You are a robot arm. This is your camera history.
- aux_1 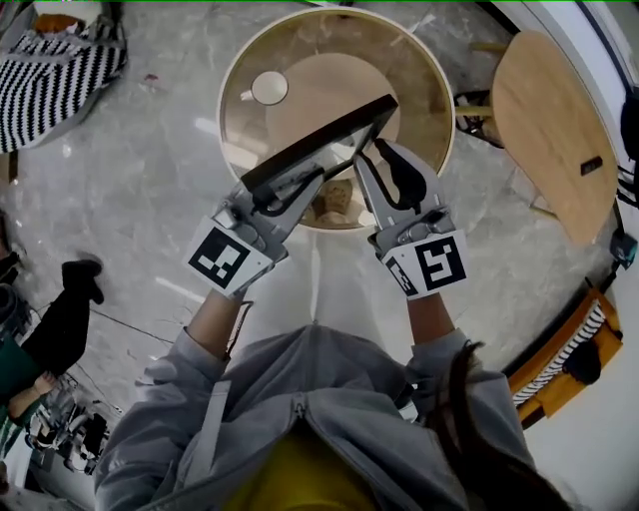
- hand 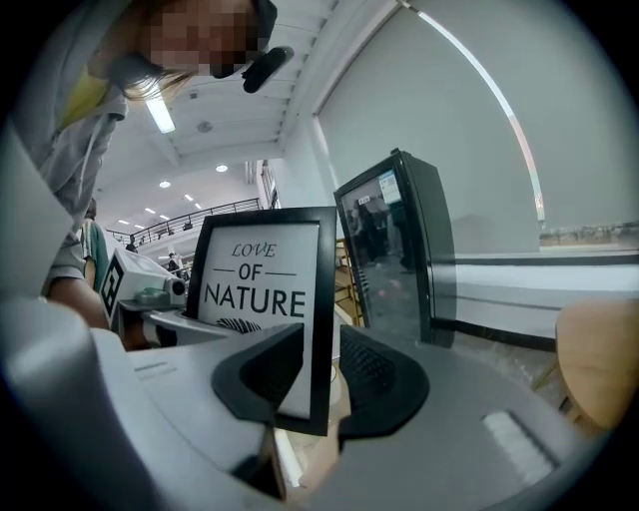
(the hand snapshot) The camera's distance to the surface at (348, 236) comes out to 0.719 m.
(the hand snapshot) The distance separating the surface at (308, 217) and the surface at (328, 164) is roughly 1.950 m.
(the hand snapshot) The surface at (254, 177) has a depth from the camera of 6.390 m.
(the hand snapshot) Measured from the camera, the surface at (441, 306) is 0.518 m away.
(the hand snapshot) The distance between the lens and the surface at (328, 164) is 1.761 m.
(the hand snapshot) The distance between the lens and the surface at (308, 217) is 0.138 m.
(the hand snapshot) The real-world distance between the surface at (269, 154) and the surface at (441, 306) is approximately 3.209 m.
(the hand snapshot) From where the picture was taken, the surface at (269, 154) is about 2.470 m away.
